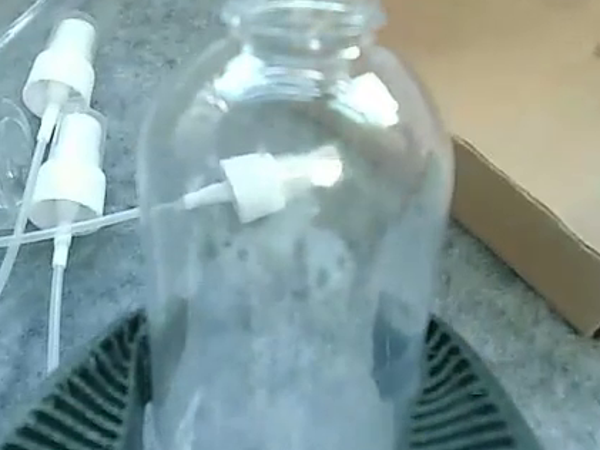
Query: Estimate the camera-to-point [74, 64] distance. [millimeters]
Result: 228 mm
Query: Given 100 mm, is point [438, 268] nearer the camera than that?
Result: No
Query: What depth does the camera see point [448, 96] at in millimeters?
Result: 235 mm
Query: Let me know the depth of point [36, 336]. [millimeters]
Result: 196 mm
